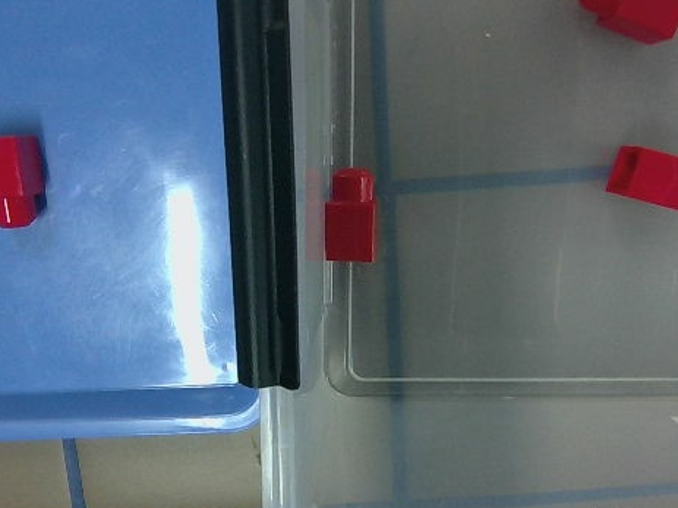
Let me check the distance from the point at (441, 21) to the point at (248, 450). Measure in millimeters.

The distance is about 325 millimeters.

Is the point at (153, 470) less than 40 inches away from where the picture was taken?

Yes.

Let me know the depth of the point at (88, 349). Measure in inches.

18.7 inches or so.

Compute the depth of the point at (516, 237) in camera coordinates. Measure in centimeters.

Roughly 46.4 centimeters from the viewpoint.

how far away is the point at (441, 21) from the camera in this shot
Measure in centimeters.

It's about 43.8 centimeters away.

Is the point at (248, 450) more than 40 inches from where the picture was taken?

No.

